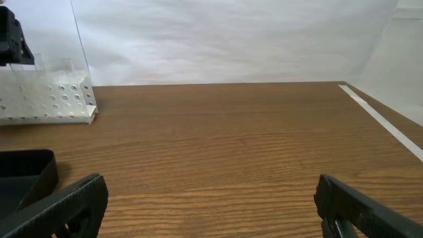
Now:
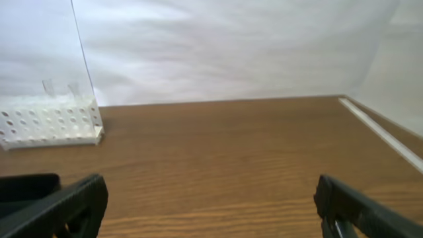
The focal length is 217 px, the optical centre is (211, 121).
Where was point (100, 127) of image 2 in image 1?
[94, 106]
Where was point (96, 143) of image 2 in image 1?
[90, 122]
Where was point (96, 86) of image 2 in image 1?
[91, 64]
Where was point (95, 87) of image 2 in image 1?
[90, 65]
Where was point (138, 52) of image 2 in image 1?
[134, 29]
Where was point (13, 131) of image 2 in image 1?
[3, 108]
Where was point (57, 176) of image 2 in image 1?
[52, 152]
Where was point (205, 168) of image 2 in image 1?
[202, 149]
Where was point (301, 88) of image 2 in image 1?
[300, 74]
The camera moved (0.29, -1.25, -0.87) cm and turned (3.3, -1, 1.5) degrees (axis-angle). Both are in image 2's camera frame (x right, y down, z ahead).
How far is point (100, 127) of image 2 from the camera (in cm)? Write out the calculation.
Match in image 1: (94, 106)
Lens distortion: small
Without the rotation = (94, 106) rotated by (-3.3, 1, -1.5) degrees = (99, 122)
Parallax in y = 122 - 127 = -5 px, too small to triangulate
Estimated depth ≈ 45.6 cm
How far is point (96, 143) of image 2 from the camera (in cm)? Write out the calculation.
Match in image 1: (90, 122)
Lens distortion: small
Without the rotation = (90, 122) rotated by (-3.3, 1, -1.5) degrees = (95, 138)
Parallax in y = 138 - 143 = -5 px, too small to triangulate
Estimated depth ≈ 44.0 cm
